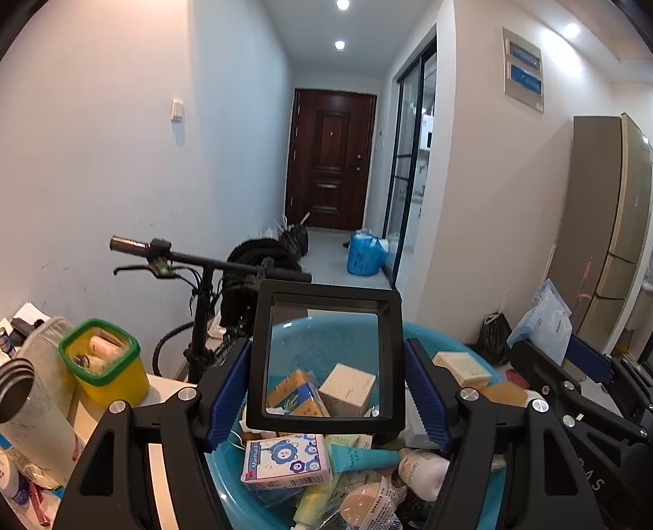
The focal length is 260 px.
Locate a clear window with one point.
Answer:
(321, 423)

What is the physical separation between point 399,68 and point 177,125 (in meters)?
2.347

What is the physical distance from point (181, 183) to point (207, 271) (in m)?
0.741

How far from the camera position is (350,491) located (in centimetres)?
16.0

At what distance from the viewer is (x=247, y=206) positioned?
6.816 feet

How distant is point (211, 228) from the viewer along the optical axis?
1425 millimetres

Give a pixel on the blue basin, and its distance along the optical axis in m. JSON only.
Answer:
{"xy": [226, 487], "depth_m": 0.130}

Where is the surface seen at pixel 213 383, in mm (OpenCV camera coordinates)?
(-40, 41, 79)

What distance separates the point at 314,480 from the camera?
149mm

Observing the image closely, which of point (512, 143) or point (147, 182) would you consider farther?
point (512, 143)

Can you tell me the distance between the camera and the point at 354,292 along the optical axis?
123 millimetres

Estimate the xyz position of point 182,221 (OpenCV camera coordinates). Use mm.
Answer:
(-680, -211, 1091)

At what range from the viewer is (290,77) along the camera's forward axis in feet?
9.094

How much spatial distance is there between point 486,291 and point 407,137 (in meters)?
1.593

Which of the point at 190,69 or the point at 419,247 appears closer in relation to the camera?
the point at 190,69

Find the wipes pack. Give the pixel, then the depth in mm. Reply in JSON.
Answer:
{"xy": [545, 321], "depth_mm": 111}

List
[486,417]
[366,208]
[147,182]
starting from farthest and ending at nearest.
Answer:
[366,208] → [147,182] → [486,417]

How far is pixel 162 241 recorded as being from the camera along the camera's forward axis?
1.594 feet

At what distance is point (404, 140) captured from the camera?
227.3 cm

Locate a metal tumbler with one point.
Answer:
(13, 393)

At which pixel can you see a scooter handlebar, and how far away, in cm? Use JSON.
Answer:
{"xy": [170, 258], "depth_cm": 48.7}

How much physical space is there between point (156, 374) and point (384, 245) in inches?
91.45
